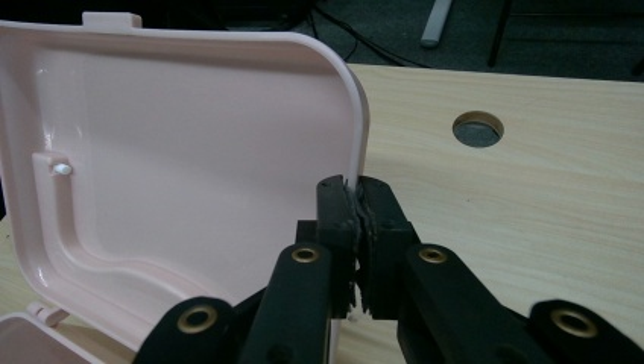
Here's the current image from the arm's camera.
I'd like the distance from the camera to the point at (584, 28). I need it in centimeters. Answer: approx. 117.4 cm
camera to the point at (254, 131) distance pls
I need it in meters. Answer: approx. 0.166 m
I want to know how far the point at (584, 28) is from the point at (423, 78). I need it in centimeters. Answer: approx. 121.2 cm
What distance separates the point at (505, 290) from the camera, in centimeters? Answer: approx. 26.0 cm
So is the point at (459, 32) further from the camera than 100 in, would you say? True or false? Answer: false
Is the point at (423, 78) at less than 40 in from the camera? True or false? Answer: true
